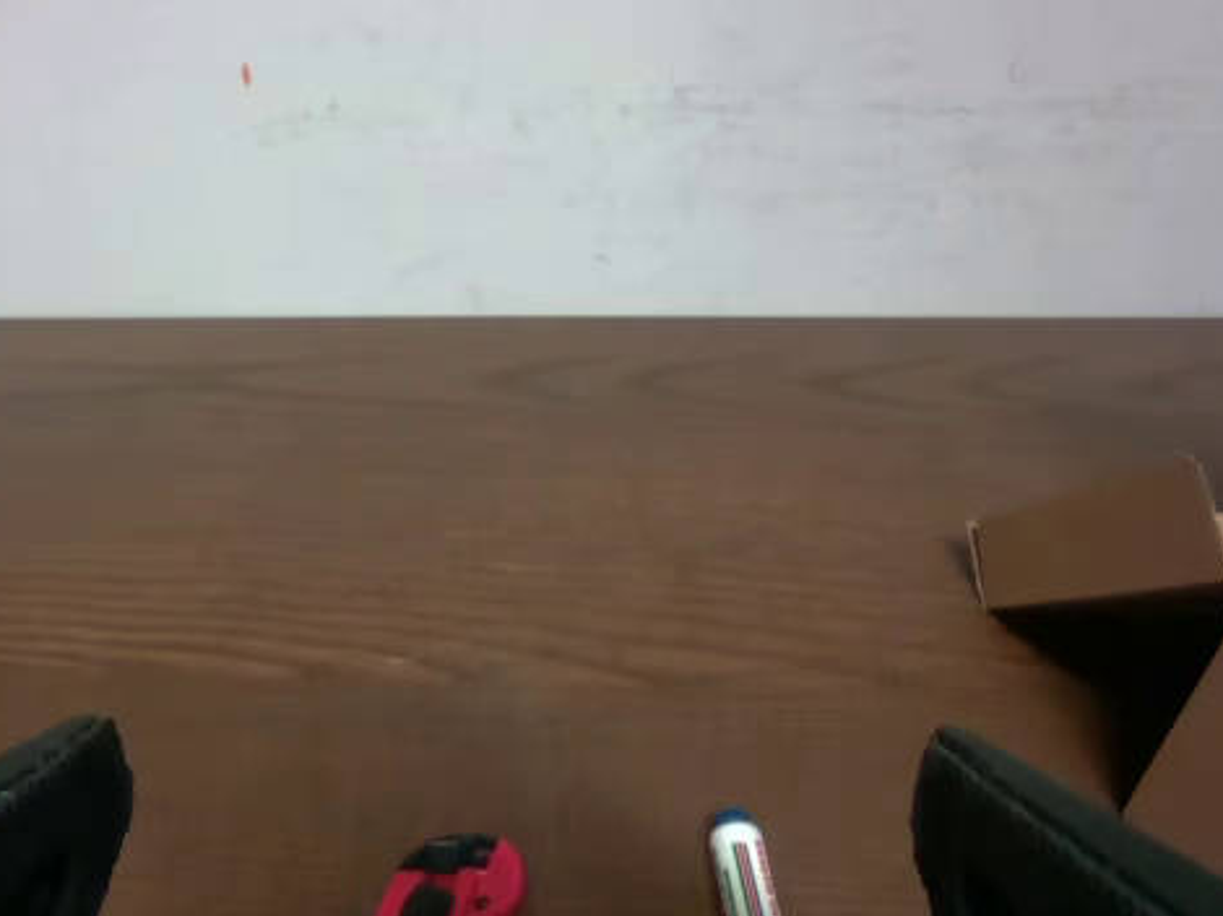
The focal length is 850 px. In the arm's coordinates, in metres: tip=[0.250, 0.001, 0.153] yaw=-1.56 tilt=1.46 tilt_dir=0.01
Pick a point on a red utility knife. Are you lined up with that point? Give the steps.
Red utility knife: pixel (459, 883)
Where the gripper would land, going straight down: below the image
Error right in the image ~ -0.018 m
Error up in the image ~ 0.079 m
Image right, in the arm's axes = (cos(yaw), sin(yaw)) = (cos(-1.56), sin(-1.56)) = (0.011, -1.000)
Image up, in the arm's axes = (-sin(yaw), cos(yaw)) = (1.000, 0.011)
Move = error right * image right + error up * image up = -0.018 * (0.011, -1.000) + 0.079 * (1.000, 0.011) = (0.079, 0.019) m
Goal = tip + move = (0.250, 0.001) + (0.079, 0.019) = (0.329, 0.020) m
Length of the move = sqrt(0.079**2 + 0.019**2) = 0.081 m
Lined up (within 0.02 m)? 0.081 >= 0.02, so no
